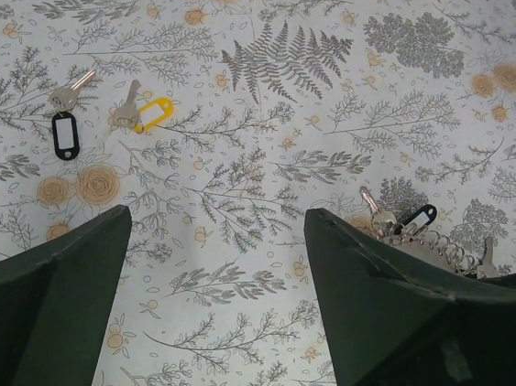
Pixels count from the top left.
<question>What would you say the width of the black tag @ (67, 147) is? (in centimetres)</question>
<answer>2.2 centimetres</answer>
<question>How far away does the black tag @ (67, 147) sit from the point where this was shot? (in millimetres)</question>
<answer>333 millimetres</answer>
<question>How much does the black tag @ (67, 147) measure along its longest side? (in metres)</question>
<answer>0.047 metres</answer>
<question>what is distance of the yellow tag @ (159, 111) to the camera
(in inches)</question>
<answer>14.0 inches</answer>
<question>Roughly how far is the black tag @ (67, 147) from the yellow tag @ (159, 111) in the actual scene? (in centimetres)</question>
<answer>9.3 centimetres</answer>
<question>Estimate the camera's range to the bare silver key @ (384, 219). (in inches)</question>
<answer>14.3 inches</answer>
